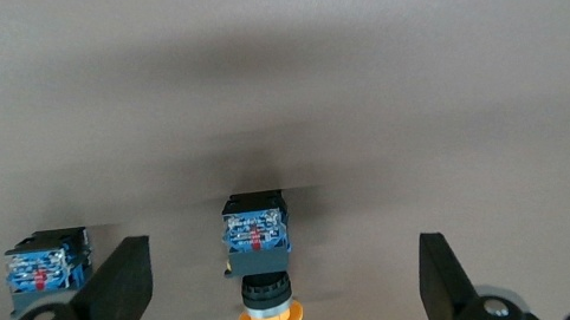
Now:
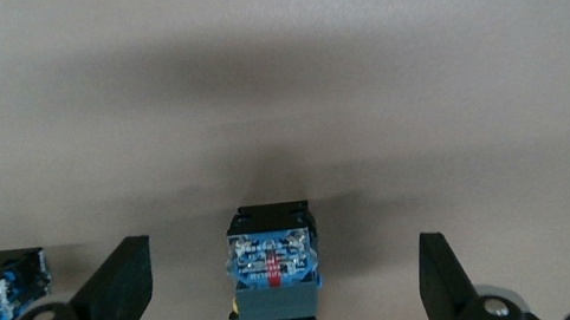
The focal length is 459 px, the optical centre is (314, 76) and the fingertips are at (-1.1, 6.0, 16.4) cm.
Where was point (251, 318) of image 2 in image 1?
[240, 272]
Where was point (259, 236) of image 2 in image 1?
[245, 215]
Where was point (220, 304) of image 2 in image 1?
[218, 265]
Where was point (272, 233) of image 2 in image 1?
[254, 212]
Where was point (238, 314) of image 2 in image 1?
[230, 270]
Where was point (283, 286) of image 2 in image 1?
[262, 249]
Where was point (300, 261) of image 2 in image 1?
[274, 232]
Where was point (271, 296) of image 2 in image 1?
[254, 257]
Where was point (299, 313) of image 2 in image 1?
[275, 268]
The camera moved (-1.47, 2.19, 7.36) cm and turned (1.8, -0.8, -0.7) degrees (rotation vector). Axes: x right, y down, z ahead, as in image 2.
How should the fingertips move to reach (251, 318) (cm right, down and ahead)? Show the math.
Same point in image 1: (240, 272)
Lens distortion: small
Corrected for the turn = (240, 272) rotated by (-1.8, 0.8, 0.7) degrees = (243, 288)
Parallax in y = 288 − 318 = -30 px
Pixels from centre = 288 − 76 = 212 px
Depth = (focal length × move down − pixels from centre × move ahead) / parallax = (459 × 2.19 − 212 × 7.36) / (-30) = (1005.21 − 1560.32) / (-30) = -555.11 / (-30) = 18.5 cm
Right of the camera ≈ -2.6 cm
Down from the camera ≈ 9.9 cm
From the fingertips = (right, down, depth) − fingertips = (-2.6, 9.9, 18.5) − (-1.1, 6.0, 16.4) = (-1.5, 3.9, 2.1) cm
If I closed now, would that point be between the fingertips? no
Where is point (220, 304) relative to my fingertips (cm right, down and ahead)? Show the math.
Same point in image 1: (218, 265)
Lens distortion: small
Corrected for the turn = (218, 265) rotated by (-1.8, 0.8, 0.7) degrees = (221, 280)
Parallax in y = 280 − 304 = -24 px
Pixels from centre = 280 − 76 = 204 px
Depth = (focal length × move down − pixels from centre × move ahead) / parallax = (459 × 2.19 − 204 × 7.36) / (-24) = (1005.21 − 1501.44) / (-24) = -496.23 / (-24) = 20.7 cm
Right of the camera = (x − centre x) × depth / focal length = (220 − 314) × 20.7 / 459 = -4.2 cm
Down from the camera = (y − centre y) × depth / focal length = (304 − 76) × 20.7 / 459 = 10.3 cm
From the fingertips = (right, down, depth) − fingertips = (-4.2, 10.3, 20.7) − (-1.1, 6.0, 16.4) = (-3.1, 4.3, 4.3) cm
If I closed now, would that point be between the fingertips? no
